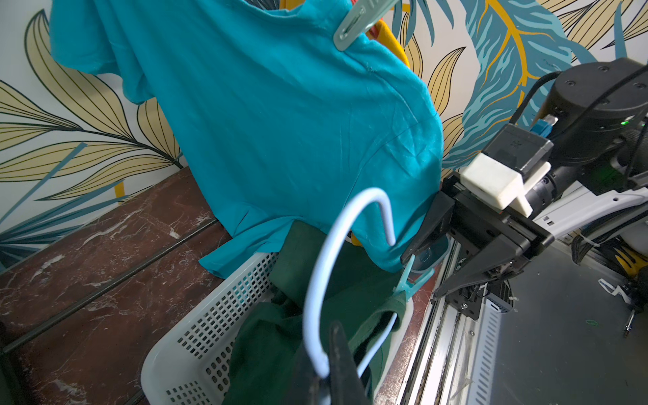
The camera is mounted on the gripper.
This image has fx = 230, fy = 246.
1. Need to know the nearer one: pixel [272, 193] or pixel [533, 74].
pixel [272, 193]
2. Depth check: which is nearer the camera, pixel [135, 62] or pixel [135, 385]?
pixel [135, 62]
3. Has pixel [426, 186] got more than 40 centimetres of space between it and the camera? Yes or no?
no
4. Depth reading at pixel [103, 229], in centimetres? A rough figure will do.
50
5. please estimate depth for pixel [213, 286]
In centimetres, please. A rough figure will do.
46
